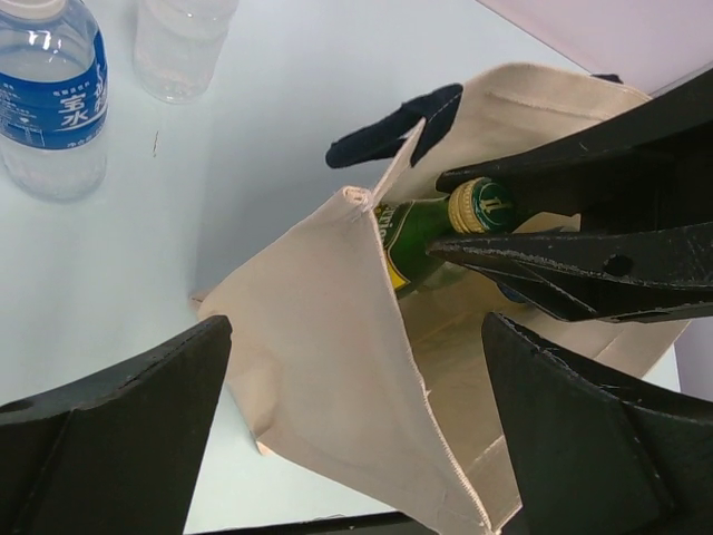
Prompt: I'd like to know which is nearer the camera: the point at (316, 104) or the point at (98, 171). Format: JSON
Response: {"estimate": "point at (98, 171)"}

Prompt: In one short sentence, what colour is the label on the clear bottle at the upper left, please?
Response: The label is blue with white writing.

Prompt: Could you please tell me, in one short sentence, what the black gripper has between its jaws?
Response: The gripper has the neck of a green bottle with a gold-coloured top between its jaws.

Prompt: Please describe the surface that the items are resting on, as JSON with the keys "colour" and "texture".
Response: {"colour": "white", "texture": "smooth"}

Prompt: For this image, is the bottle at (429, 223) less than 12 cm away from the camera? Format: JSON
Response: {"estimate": false}

